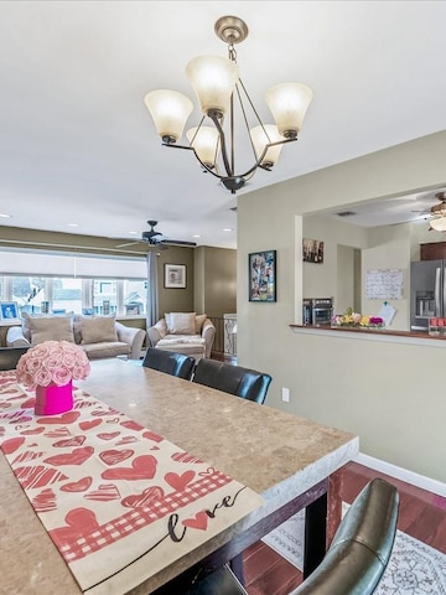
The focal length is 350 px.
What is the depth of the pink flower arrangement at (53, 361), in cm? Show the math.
Opposite edges: (16, 368), (89, 360)
Physical size ≈ 27.3 cm
Size in pixels = √((89 - 16)² + (368 - 360)²) = 73 px
Distance from the camera = focal length × physical size / size in pixels = 350 × 27.3 / 73 = 130.9 cm
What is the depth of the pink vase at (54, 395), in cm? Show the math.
Opposite edges: (35, 398), (73, 398)
Physical size ≈ 14.6 cm
Size in pixels = 73 - 35 = 38 px
Distance from the camera = focal length × physical size / size in pixels = 350 × 14.6 / 38 = 134.5 cm
